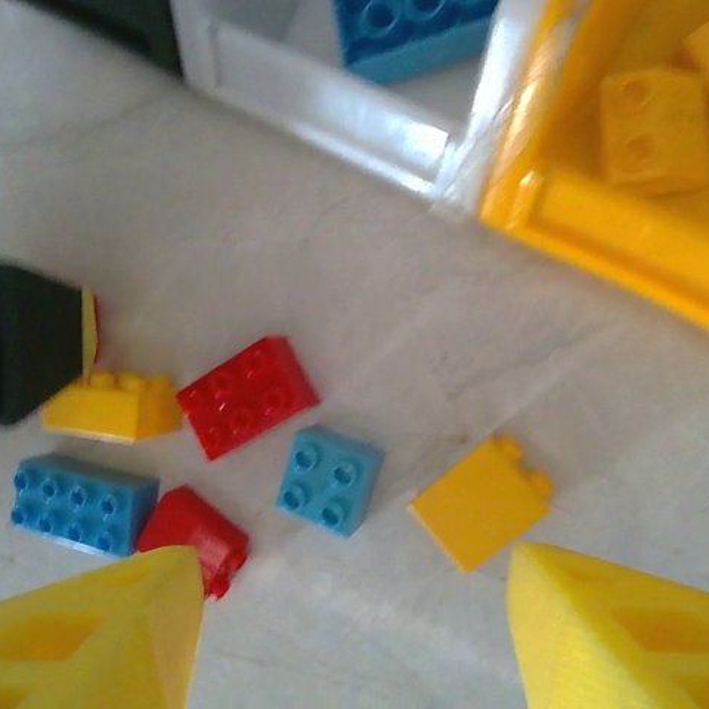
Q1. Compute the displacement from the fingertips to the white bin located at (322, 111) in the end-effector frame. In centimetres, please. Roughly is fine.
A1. It's 1 centimeter left, 6 centimeters up and 14 centimeters forward.

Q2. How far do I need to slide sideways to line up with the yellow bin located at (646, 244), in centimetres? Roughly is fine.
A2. 8 centimeters right, roughly.

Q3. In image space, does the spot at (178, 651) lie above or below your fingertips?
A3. In the image, the spot at (178, 651) is below the fingertips.

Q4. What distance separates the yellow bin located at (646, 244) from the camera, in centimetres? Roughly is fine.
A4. I'd say 16 centimeters.

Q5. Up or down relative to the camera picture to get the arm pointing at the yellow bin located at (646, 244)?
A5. In the picture, up.

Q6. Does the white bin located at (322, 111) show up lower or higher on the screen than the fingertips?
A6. In the picture, the white bin located at (322, 111) appears higher than the fingertips.

